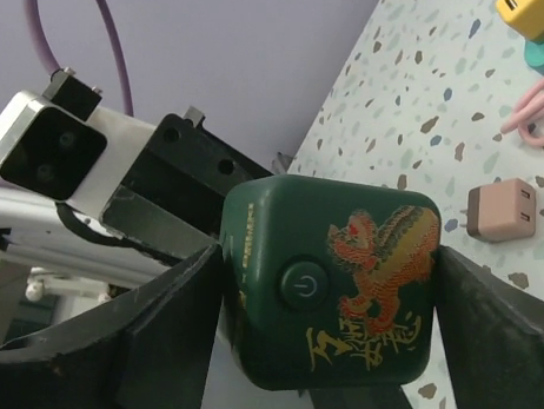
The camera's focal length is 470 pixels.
- If someone said the camera shows the small yellow plug @ [538, 4] on the gripper's left, would you disagree or agree? Answer in JSON.
- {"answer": "disagree"}
- If a sheet were pulled sideways across the picture so it covered the small yellow plug @ [538, 4] before the dark green cube @ [331, 259], which side would it come from, left or right? Answer in JSON.
- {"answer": "right"}
- If the rule is 'grab the dark green cube @ [331, 259] unless it is farther from the camera than the small yellow plug @ [538, 4]', should the dark green cube @ [331, 259] be grabbed? Answer in JSON.
- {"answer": "yes"}
